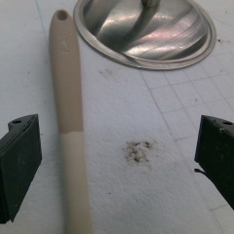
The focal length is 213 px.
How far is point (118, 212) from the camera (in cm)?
12.3
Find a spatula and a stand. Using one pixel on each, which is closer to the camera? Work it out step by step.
Spatula: at (68, 122), depth ≈ 14.9 cm
Stand: at (146, 32), depth ≈ 20.0 cm
Compare the depths: 14.9 < 20.0
Closer: spatula
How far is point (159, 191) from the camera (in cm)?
13.1
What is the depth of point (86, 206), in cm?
12.3
